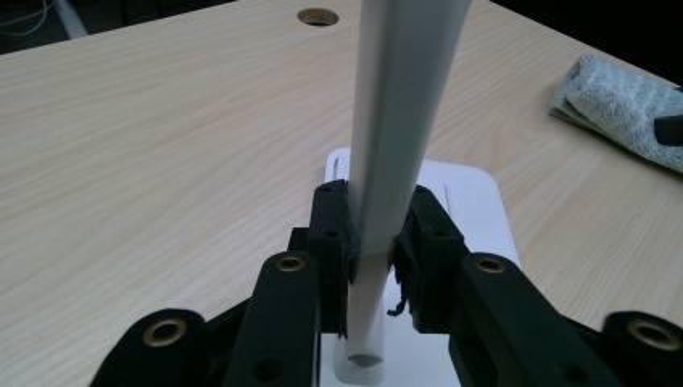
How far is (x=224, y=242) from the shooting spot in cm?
20.9

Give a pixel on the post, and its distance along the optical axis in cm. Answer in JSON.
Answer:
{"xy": [395, 121], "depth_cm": 5.9}

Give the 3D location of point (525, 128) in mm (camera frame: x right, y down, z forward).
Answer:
(168, -58, 312)

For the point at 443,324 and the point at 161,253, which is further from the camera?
the point at 161,253

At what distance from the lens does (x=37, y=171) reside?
0.230 m

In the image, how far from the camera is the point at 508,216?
0.798 ft

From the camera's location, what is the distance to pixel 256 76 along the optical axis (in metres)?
0.322

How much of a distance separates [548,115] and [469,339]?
328 millimetres

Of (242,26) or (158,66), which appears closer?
(158,66)

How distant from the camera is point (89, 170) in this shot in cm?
23.4

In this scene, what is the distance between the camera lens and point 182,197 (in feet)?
0.745

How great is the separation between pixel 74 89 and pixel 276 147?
0.181 m

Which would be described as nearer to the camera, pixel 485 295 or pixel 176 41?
pixel 485 295

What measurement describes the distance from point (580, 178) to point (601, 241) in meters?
0.060

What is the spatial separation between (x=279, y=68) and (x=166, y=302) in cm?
23.6

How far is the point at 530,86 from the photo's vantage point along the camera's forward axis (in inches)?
14.22

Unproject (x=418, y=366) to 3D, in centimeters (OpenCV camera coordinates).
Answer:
(3.6, 8.1, 16.2)

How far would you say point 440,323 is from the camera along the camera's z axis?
0.266ft
